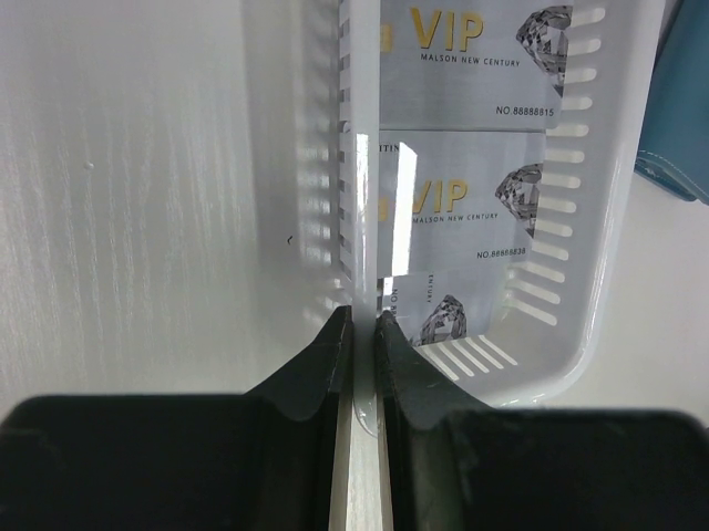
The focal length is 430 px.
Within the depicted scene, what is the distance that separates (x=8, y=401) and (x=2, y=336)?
0.02 m

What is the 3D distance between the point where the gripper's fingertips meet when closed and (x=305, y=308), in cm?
2.5

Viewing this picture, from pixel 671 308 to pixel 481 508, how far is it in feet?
1.01

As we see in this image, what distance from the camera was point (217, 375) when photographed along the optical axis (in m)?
0.15

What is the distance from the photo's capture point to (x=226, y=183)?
0.452 feet

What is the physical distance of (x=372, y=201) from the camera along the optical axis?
12.0 centimetres

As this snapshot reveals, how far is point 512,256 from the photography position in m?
0.18

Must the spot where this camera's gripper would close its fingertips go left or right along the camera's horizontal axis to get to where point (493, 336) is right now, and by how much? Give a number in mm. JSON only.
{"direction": "right", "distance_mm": 58}

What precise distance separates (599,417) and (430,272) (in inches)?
5.50

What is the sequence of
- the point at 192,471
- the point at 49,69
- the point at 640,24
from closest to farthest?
the point at 192,471
the point at 49,69
the point at 640,24

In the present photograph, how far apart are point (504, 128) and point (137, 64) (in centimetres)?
12.5

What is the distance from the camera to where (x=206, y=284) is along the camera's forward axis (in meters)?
0.14

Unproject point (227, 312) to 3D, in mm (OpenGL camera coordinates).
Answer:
(-46, -16, -149)

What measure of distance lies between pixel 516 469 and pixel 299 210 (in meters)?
0.13

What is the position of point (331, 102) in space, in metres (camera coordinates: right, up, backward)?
(-0.010, 0.055, -0.145)

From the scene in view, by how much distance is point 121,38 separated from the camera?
0.12 m

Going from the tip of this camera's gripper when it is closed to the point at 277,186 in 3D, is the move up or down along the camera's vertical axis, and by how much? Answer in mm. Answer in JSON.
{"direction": "up", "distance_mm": 46}

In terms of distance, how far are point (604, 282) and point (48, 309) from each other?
0.636 feet

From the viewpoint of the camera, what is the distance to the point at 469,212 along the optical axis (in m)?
0.17

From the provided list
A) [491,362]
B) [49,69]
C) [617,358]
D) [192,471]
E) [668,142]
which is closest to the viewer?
[192,471]

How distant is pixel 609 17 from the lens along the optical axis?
5.80 inches

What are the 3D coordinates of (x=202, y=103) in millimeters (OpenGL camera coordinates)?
(-47, 49, -128)

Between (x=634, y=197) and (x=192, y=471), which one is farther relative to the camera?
(x=634, y=197)

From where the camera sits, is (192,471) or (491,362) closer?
(192,471)

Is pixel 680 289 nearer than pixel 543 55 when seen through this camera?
No

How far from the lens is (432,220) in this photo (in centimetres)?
16.4

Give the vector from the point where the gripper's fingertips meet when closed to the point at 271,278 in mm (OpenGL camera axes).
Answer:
(-32, 15, -4)
